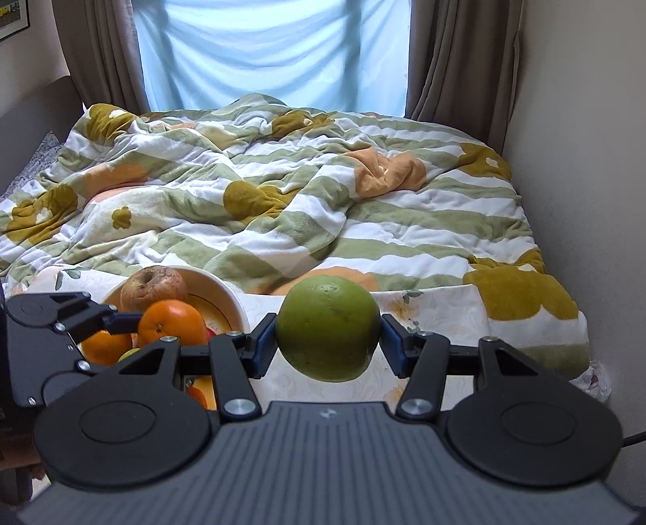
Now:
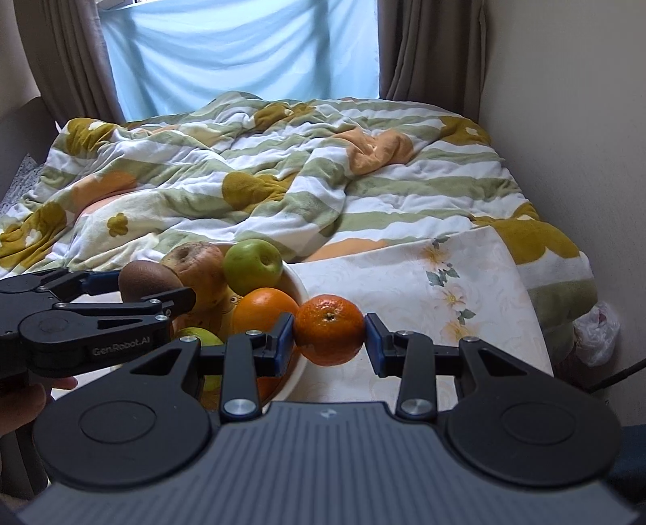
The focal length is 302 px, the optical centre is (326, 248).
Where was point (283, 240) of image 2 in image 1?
[270, 260]
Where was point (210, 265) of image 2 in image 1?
[165, 296]
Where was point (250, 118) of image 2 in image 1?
[268, 124]
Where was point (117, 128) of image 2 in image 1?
[136, 119]
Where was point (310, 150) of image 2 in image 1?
[319, 166]
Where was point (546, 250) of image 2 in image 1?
[540, 309]
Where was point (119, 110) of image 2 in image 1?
[144, 99]
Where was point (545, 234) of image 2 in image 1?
[542, 290]
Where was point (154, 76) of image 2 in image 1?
[182, 69]
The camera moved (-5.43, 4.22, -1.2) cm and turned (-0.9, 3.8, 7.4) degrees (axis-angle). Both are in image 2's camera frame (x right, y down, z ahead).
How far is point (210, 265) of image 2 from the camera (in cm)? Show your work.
In image 1: (165, 296)
Lens distortion: too large to triangulate
Depth ≈ 24.6 cm
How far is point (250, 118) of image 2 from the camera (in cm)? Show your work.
In image 1: (268, 124)
Lens distortion: too large to triangulate
Depth ≈ 94.7 cm
